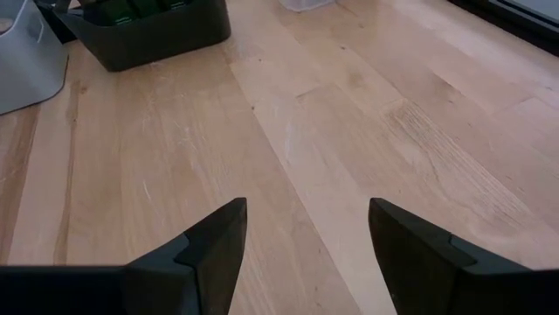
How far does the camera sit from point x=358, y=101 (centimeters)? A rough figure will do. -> Approximately 28 cm.
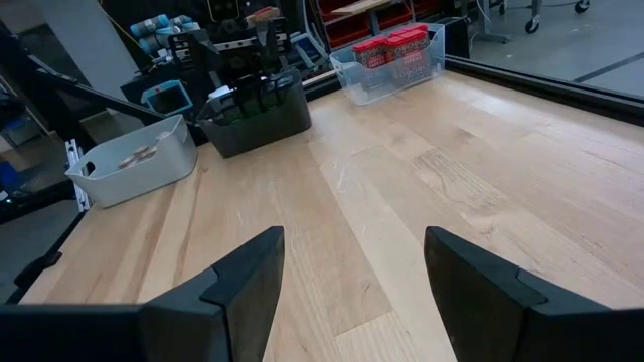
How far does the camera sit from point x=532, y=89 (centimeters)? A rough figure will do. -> Approximately 44 cm.
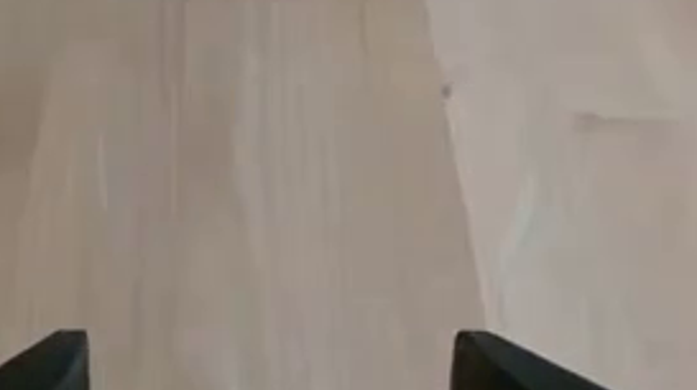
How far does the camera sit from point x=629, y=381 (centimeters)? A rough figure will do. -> Approximately 26 cm.
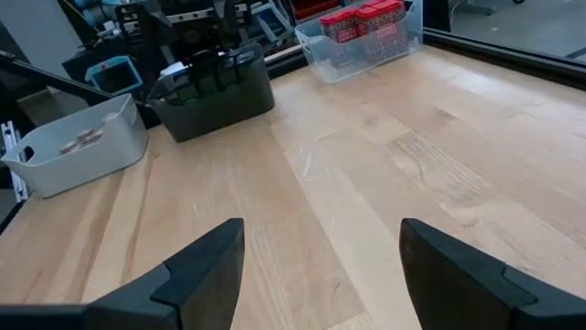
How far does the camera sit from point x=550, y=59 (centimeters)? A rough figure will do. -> Approximately 41 cm.
